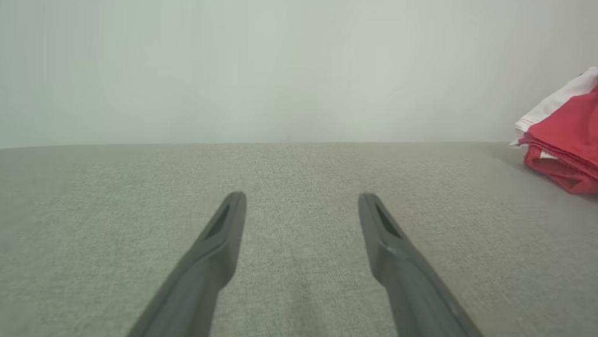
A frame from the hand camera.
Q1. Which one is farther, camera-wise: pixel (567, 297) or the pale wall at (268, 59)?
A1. I'd go with the pale wall at (268, 59).

